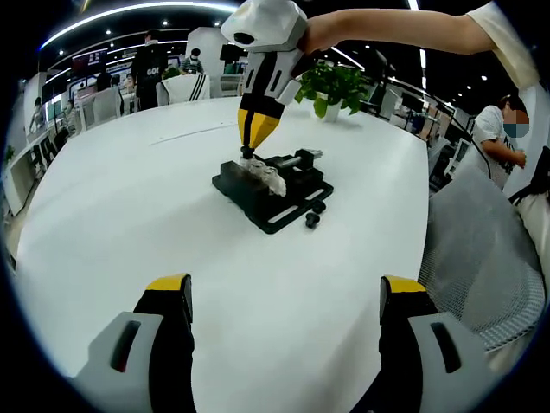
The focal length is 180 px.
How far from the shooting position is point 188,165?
30.8 centimetres

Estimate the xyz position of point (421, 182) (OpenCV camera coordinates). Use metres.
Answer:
(0.445, -0.071, 0.425)

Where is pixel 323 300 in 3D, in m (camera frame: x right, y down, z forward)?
(0.045, 0.090, 0.153)

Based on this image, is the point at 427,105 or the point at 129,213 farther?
the point at 427,105

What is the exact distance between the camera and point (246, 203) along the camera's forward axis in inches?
8.63

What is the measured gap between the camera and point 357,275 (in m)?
0.18

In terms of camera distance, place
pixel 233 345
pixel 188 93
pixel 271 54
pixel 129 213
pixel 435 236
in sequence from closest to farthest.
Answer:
pixel 233 345 < pixel 271 54 < pixel 129 213 < pixel 435 236 < pixel 188 93

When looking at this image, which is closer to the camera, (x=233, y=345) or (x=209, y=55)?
(x=233, y=345)

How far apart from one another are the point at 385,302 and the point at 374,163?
45.9 cm

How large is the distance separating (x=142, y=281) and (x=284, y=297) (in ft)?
0.47

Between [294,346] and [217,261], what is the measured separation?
110mm

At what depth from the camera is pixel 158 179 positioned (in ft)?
0.86

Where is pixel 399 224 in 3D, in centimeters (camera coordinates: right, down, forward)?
(20.6, 3.2, 25.4)

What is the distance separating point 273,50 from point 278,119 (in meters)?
0.09

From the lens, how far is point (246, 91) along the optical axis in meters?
0.20

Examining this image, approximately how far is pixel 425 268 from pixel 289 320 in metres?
0.23

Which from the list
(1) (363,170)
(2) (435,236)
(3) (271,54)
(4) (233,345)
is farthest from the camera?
(1) (363,170)

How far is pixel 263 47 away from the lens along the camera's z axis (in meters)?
0.14

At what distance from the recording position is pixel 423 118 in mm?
3256

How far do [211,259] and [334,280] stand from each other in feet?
0.42

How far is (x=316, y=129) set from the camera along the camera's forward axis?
0.61 meters

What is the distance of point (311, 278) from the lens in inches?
6.78

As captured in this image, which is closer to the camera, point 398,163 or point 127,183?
point 127,183
